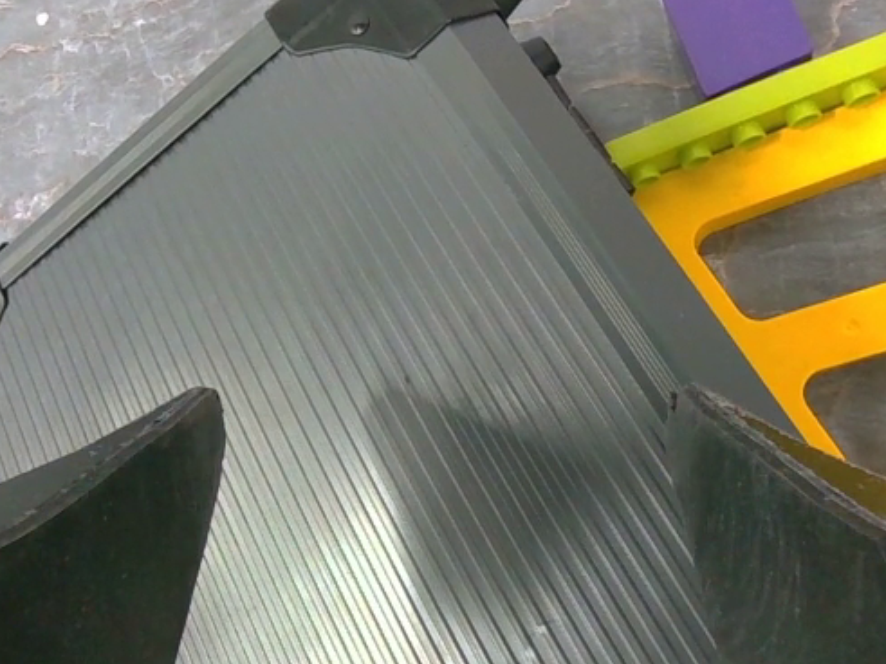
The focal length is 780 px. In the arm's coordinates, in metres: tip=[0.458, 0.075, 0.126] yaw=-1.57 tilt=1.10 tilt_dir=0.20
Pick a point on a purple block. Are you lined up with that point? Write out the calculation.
Purple block: at (729, 8)
Spot straight below the gripper: (482, 406)
Offset right in the image ≈ 0.057 m
Offset up in the image ≈ 0.118 m
Image right, in the arm's axes = (cos(yaw), sin(yaw)) = (cos(-1.57), sin(-1.57)) = (0.001, -1.000)
Image up, in the arm's axes = (-sin(yaw), cos(yaw)) = (1.000, 0.001)
Move = offset right · image right + offset up · image up = 0.057 · (0.001, -1.000) + 0.118 · (1.000, 0.001) = (0.118, -0.057) m
New position = tip + move = (0.458, 0.075) + (0.118, -0.057) = (0.576, 0.018) m
Length of the move = √(0.118² + (-0.057)²) = 0.131 m
Lined up (within 0.02 m)? 0.131 ≥ 0.02, so no
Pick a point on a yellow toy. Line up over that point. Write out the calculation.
Yellow toy: at (885, 134)
Spot straight below the gripper: (482, 406)
Offset right in the image ≈ 0.096 m
Offset up in the image ≈ 0.080 m
Image right, in the arm's axes = (cos(yaw), sin(yaw)) = (cos(-1.57), sin(-1.57)) = (0.001, -1.000)
Image up, in the arm's axes = (-sin(yaw), cos(yaw)) = (1.000, 0.001)
Move = offset right · image right + offset up · image up = 0.096 · (0.001, -1.000) + 0.080 · (1.000, 0.001) = (0.080, -0.096) m
New position = tip + move = (0.458, 0.075) + (0.080, -0.096) = (0.538, -0.021) m
Length of the move = √(0.080² + (-0.096)²) = 0.125 m
Lined up to begin with (within 0.02 m)? 0.125 ≥ 0.02, so no
